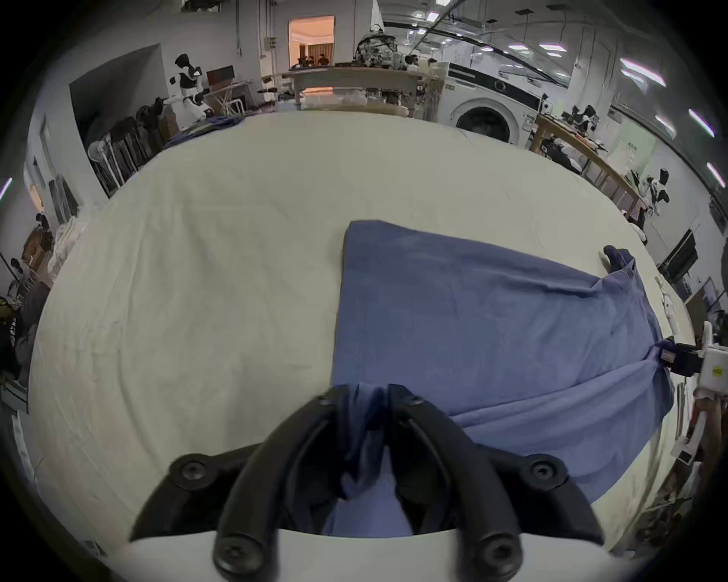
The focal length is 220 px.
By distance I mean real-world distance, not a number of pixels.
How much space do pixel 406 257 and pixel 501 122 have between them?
1.36m

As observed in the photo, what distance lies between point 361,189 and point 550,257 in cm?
28.0

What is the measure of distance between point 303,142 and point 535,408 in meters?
0.54

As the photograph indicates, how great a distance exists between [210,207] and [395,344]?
11.12 inches

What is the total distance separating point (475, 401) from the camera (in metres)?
0.14

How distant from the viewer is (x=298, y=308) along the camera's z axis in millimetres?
166

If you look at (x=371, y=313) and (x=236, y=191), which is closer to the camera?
(x=371, y=313)

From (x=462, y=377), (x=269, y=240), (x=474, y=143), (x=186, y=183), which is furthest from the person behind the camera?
(x=474, y=143)

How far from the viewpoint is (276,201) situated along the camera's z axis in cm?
23.6

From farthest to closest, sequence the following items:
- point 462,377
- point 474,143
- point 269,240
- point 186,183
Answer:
point 474,143
point 186,183
point 269,240
point 462,377

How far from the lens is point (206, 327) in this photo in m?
0.15

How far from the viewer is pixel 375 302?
175mm

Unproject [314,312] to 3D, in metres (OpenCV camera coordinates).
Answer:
(-0.039, 0.016, 0.165)

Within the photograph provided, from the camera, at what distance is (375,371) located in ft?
0.48

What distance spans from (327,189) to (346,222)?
0.07 metres

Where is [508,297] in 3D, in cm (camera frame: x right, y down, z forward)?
(14.9, 0.6, 19.2)

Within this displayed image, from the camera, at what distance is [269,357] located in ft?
0.47

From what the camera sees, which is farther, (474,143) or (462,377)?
(474,143)

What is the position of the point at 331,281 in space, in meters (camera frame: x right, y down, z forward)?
(-0.028, -0.008, 0.182)

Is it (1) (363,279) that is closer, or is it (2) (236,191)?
(1) (363,279)

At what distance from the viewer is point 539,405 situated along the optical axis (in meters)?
0.14

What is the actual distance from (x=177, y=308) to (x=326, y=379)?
155 mm

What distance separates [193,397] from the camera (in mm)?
117
